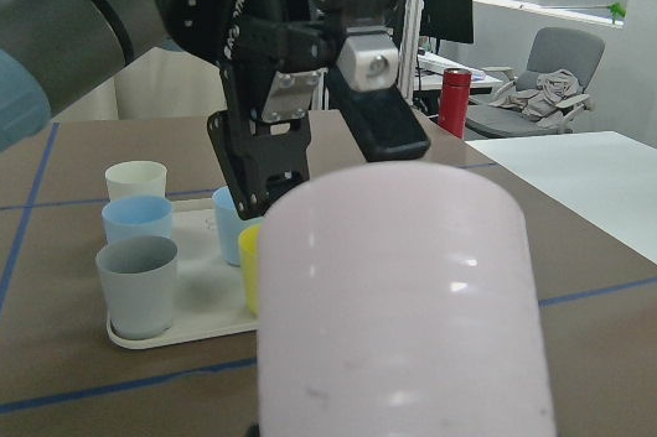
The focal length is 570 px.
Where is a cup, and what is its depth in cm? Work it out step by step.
Pixel: (128, 282)
Edge pixels: (136, 237), (136, 338)
Size in the image = 338 - 237 = 101 px
Physical size ≈ 10.0 cm
Depth = focal length · physical size / size in the image = 570 · 10.0 / 101 = 56.4 cm
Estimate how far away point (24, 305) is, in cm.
61.5
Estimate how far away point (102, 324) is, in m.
0.592
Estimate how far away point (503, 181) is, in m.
1.023
